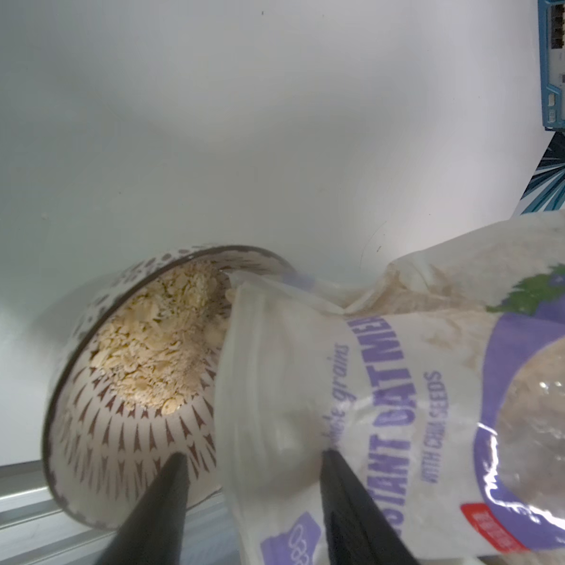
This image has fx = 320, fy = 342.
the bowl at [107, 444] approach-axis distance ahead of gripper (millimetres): 31
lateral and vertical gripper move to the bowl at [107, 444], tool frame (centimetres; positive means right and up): [-6, -3]
